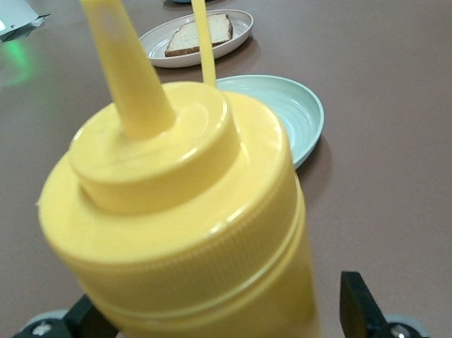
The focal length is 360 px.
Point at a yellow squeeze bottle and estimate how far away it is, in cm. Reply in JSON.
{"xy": [172, 202], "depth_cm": 7.1}
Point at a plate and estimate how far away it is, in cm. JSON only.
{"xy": [297, 106], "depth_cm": 37.8}
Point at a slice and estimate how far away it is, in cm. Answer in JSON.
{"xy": [185, 40], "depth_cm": 59.3}
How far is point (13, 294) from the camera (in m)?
0.269
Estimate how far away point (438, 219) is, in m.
0.255
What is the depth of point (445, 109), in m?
0.354
